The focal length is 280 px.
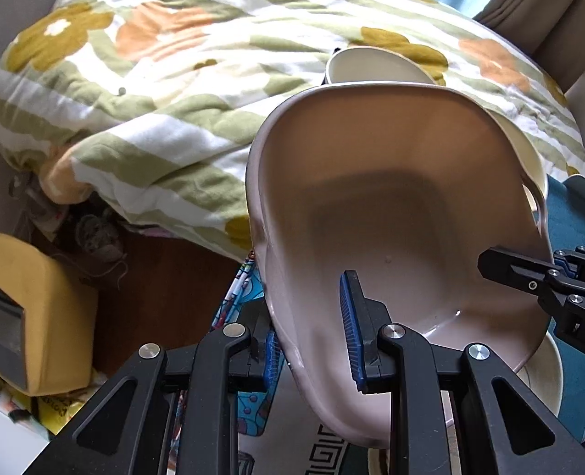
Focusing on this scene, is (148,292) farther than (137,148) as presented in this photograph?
Yes

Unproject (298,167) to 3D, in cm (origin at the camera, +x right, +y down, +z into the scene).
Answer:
(0.3, -3.5, 13.9)

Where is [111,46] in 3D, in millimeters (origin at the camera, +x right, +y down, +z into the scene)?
(-453, -438, 456)

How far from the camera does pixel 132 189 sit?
1.486ft

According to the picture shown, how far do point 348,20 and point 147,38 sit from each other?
0.54 metres

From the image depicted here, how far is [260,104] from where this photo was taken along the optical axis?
467 mm

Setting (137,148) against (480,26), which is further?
(480,26)

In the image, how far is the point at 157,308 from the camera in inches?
34.81

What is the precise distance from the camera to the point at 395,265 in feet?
0.53

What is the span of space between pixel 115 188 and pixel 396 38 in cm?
76.1

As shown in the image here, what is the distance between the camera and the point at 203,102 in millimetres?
435

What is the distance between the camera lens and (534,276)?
102mm

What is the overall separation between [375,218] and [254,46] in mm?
557

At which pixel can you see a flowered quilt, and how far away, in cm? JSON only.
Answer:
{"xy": [177, 76], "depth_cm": 48.3}

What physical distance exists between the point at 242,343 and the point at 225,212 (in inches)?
15.80

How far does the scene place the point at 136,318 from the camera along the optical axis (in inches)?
34.05

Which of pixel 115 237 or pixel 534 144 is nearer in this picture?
pixel 534 144

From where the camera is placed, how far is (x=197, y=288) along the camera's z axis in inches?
35.98

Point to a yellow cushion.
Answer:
(30,306)
